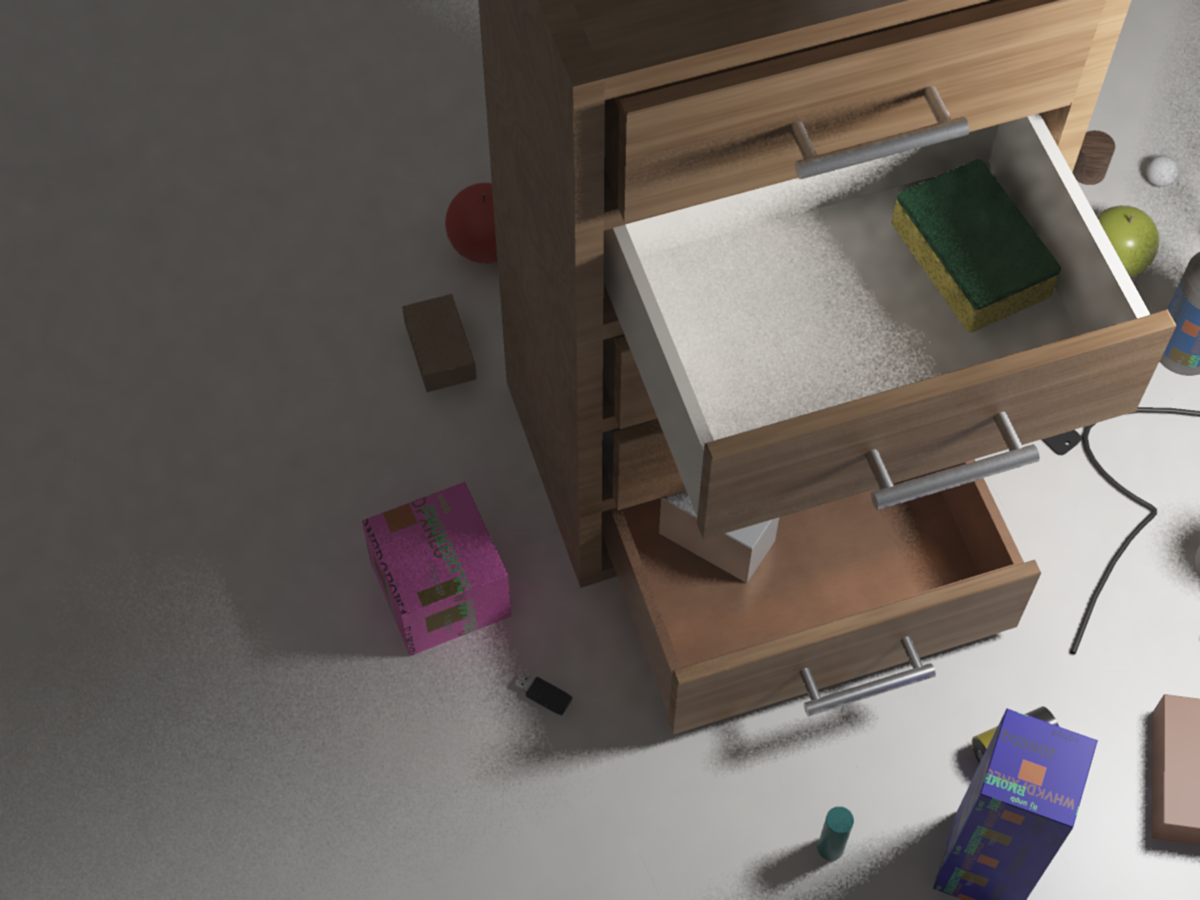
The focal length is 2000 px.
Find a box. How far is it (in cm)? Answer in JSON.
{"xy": [439, 343], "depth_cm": 170.3}
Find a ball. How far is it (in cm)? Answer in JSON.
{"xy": [1162, 171], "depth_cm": 179.6}
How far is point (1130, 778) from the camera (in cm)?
154.5
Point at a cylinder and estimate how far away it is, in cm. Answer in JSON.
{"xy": [835, 833], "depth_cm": 145.7}
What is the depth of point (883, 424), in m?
1.16
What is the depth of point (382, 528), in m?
1.56
